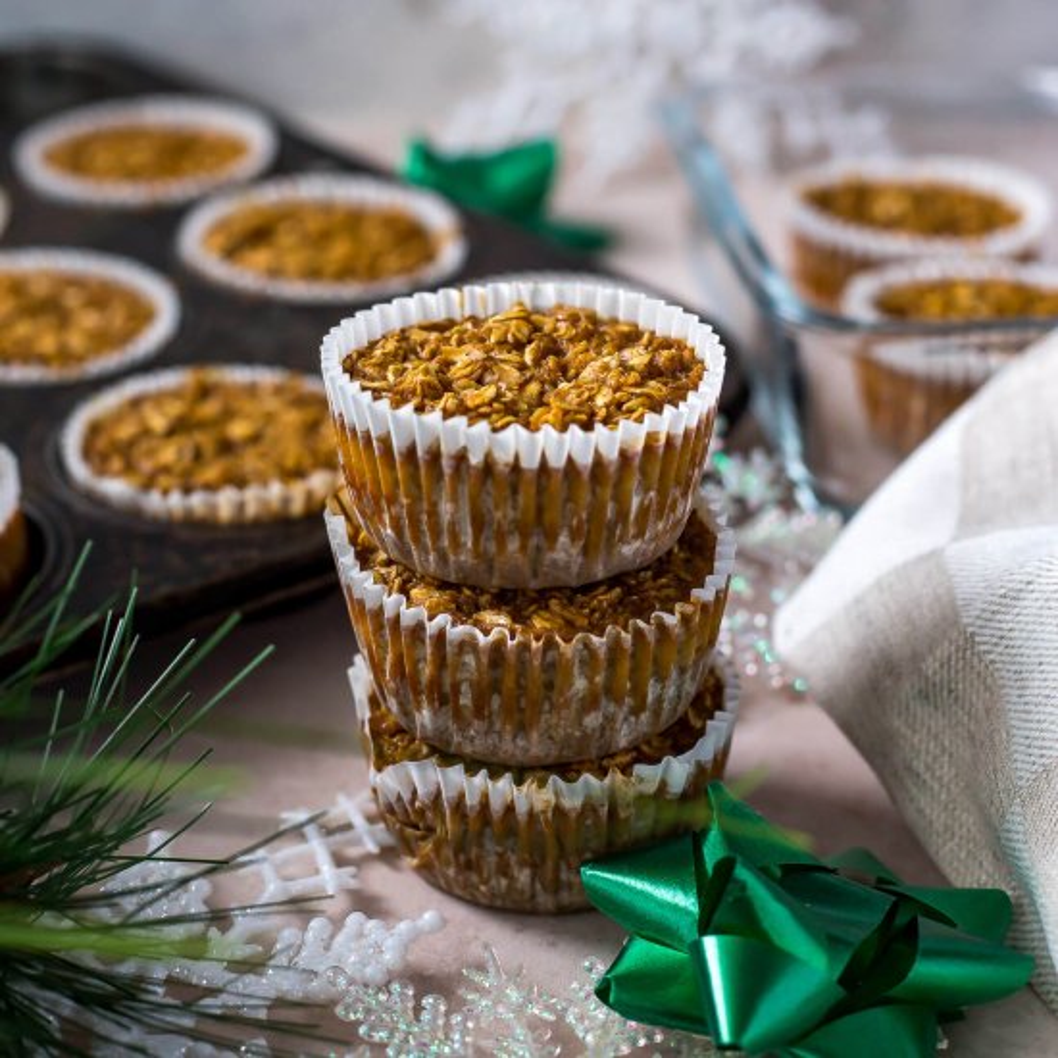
Q1. the stack of oatmeal muffins at [529, 576] or point [866, 464] nearer to camera
A1. the stack of oatmeal muffins at [529, 576]

Q2. Compare the depth of point [397, 524] and point [218, 564]. Which is farther?
A2. point [218, 564]

Q3. Please compute the straight-line distance between the stack of oatmeal muffins at [529, 576] and the muffin in paper cup at [518, 464]. (in cm)
A3. 2.3cm

Q4. Q: distance between point [866, 464] and point [997, 668]? (in cm)
A4. 16.2cm

Q5. How far is the muffin in paper cup at [518, 464] from me, looking through this camera? (in cm)
A5. 42.3cm

Q6. For this image, is point [997, 668] less than 84cm away from the camera? Write 1 for yes and 0 for no.
A6. 1

